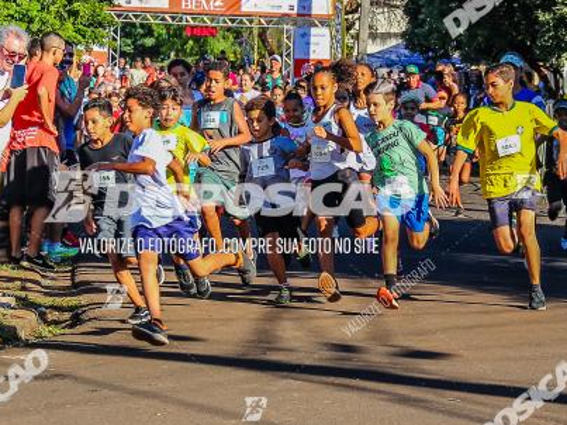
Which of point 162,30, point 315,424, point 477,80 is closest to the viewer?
point 315,424

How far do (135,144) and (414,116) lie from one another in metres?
9.58

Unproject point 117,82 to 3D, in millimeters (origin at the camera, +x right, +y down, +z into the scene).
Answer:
(-3469, -2719, 29020)

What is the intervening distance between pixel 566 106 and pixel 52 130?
7.73m

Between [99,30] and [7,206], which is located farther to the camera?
[99,30]

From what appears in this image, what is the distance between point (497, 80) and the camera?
38.1ft

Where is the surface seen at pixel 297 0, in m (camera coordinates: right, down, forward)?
(0.53, -8.04, 52.98)

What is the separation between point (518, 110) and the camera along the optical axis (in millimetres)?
11807

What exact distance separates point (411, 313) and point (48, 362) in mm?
3480

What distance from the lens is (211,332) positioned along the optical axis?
10.1 metres

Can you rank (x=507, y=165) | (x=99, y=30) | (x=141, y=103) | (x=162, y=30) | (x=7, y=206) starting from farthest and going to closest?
(x=162, y=30) → (x=99, y=30) → (x=7, y=206) → (x=507, y=165) → (x=141, y=103)

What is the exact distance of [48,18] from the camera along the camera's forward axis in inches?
1432

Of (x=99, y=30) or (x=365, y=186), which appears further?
(x=99, y=30)

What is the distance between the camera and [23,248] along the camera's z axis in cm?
1412

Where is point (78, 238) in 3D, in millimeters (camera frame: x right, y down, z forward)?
(-2191, 278, 14788)

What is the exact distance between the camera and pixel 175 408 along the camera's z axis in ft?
24.2

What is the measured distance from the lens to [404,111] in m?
18.5

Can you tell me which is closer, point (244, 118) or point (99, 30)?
point (244, 118)

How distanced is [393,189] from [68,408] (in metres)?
5.02

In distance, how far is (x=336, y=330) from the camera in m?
10.3

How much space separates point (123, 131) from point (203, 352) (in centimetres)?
353

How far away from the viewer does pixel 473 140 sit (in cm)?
1209

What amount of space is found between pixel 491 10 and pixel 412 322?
2803 centimetres
